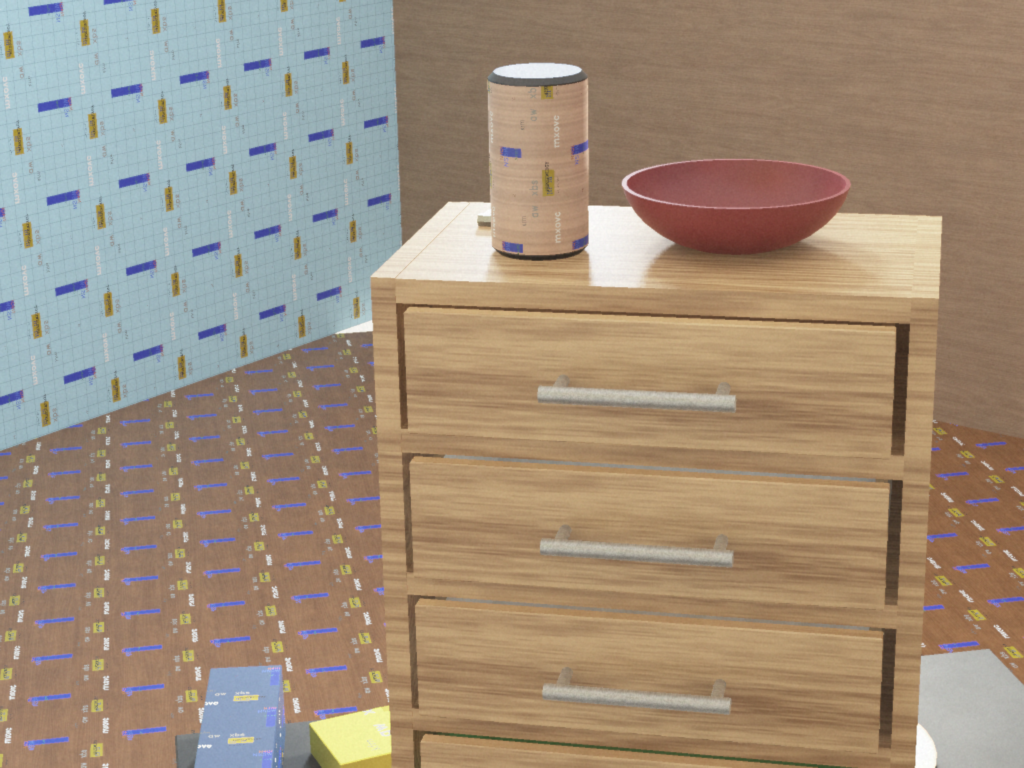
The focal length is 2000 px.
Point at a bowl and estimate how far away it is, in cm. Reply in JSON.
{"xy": [735, 192], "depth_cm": 141.7}
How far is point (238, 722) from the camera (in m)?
1.706
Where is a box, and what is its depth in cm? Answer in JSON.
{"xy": [353, 740], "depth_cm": 174.9}
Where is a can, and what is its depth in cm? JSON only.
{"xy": [538, 161], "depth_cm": 130.2}
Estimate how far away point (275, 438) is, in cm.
535.2
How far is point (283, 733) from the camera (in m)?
1.796
